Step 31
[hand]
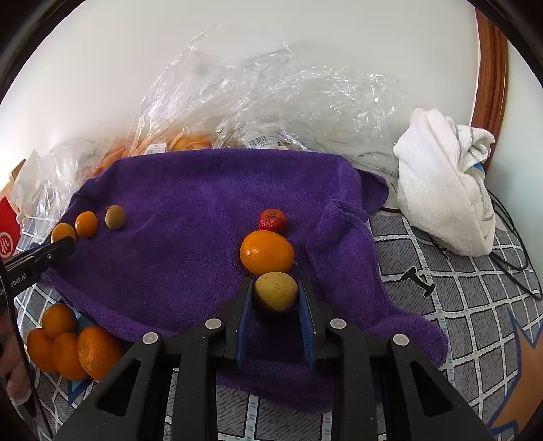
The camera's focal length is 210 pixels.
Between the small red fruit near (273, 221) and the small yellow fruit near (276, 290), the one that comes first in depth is the small yellow fruit.
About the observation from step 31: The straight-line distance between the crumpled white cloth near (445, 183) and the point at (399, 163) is 90 mm.
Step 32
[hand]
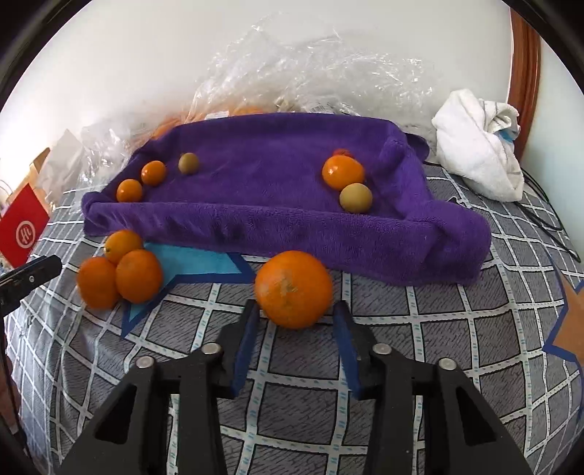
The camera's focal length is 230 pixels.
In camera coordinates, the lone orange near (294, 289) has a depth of 102 mm.
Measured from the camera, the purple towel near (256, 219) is 136 mm away.
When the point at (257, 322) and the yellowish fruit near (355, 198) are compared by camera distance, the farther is the yellowish fruit near (355, 198).
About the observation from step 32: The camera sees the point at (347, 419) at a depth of 86 mm.
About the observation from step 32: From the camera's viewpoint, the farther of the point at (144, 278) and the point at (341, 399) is the point at (144, 278).
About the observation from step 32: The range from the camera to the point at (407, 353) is 104 mm.
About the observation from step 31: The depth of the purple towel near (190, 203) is 208 mm.
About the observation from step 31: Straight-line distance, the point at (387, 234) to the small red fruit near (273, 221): 104 mm.
